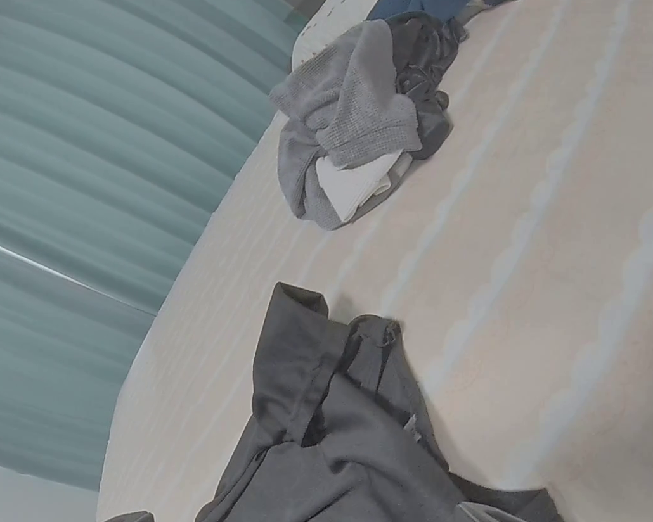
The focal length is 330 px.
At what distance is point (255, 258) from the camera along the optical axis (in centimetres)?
55.9

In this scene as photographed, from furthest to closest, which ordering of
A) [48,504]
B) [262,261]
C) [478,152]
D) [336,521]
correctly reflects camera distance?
[48,504] > [262,261] > [478,152] > [336,521]

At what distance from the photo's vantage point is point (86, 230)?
1311 mm

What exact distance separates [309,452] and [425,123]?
31.9cm

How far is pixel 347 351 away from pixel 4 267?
5.903 ft

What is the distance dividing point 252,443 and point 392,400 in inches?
6.52

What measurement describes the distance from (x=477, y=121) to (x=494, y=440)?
0.278m

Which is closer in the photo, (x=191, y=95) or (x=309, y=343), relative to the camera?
(x=309, y=343)

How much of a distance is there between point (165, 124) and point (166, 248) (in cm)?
56.6

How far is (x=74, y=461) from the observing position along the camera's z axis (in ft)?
5.146

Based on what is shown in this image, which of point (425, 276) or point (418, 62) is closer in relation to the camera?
point (425, 276)

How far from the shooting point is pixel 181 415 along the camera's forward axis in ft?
1.592

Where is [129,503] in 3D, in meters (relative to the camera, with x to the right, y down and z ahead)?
(-0.429, 0.503, 0.499)

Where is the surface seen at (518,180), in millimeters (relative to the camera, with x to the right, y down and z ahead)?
(139, -64, 229)

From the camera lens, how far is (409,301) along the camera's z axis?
247 mm

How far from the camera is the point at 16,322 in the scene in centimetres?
124.5

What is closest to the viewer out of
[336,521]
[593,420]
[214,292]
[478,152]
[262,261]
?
[593,420]

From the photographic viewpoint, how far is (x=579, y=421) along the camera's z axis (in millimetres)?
121

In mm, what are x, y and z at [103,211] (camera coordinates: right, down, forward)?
(-997, -273, 1326)

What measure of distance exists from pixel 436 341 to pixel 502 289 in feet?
0.176

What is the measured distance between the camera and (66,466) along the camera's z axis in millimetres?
1548

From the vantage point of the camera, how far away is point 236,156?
1.508 metres

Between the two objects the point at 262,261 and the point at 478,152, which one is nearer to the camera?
the point at 478,152
